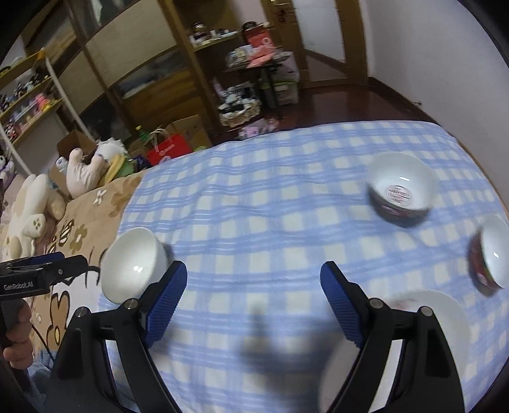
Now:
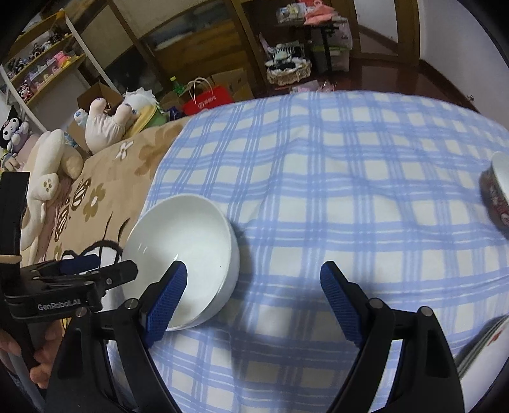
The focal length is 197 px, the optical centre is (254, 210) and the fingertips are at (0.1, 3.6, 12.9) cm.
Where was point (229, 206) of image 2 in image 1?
[166, 235]
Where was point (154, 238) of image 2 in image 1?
[121, 257]
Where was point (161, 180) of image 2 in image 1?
[126, 220]
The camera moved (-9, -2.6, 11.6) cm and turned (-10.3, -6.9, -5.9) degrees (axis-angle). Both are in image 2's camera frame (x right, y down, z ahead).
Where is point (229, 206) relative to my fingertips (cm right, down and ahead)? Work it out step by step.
Match in image 1: (166, 235)
Lens distortion: too large to triangulate
Estimated depth ≈ 23.4 cm
Right of the camera = (x - centre x) * depth / focal length = (229 - 254) * 23.4 / 197 = -3.0 cm
Down from the camera = (y - centre y) * depth / focal length = (206 - 210) * 23.4 / 197 = -0.5 cm
From the fingertips = (right, down, depth) - fingertips = (-3.0, -0.5, 23.4) - (0.1, 3.6, 12.9) = (-3.1, -4.1, 10.5) cm
Would closing now pinch that exact spot? no
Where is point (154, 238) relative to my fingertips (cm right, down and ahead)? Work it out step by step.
Match in image 1: (121, 257)
Lens distortion: too large to triangulate
Estimated depth ≈ 20.7 cm
Right of the camera ≈ -11.7 cm
Down from the camera ≈ 3.2 cm
From the fingertips = (right, down, depth) - fingertips = (-11.7, 3.2, 20.7) - (0.1, 3.6, 12.9) = (-11.8, -0.4, 7.8) cm
Would closing now pinch that exact spot? no
